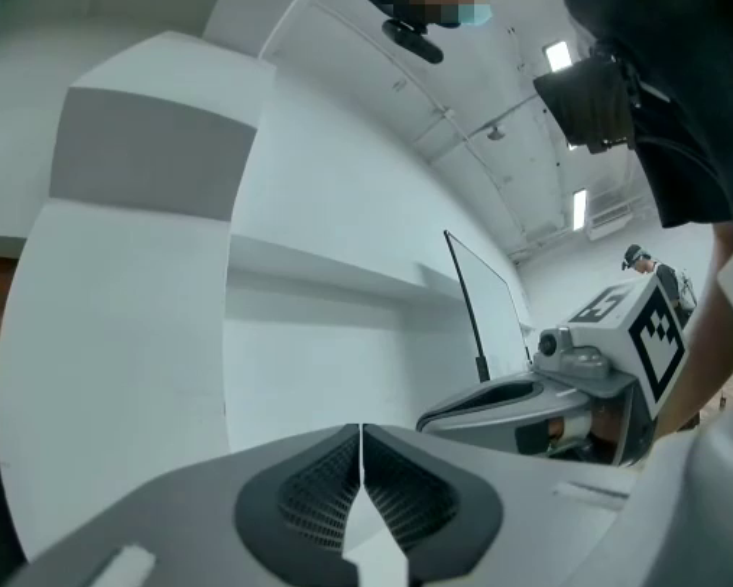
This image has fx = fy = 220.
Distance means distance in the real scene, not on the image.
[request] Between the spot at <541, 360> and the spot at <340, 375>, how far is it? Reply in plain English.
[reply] Measured point to point, the spot at <340, 375> and the spot at <541, 360> are 60.6 cm apart.
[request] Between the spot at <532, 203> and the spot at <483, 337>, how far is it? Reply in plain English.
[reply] Measured point to point, the spot at <483, 337> and the spot at <532, 203> are 323.0 cm apart.
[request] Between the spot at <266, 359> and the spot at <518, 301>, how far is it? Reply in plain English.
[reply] Measured point to point, the spot at <518, 301> and the spot at <266, 359> are 370.4 cm apart.
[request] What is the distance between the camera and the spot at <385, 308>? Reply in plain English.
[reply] The spot at <385, 308> sits 94.0 cm from the camera.
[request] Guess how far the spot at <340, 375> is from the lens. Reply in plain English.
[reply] Along the camera's viewing axis, the spot at <340, 375> is 66.7 cm out.
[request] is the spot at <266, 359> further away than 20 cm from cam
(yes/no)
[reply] yes
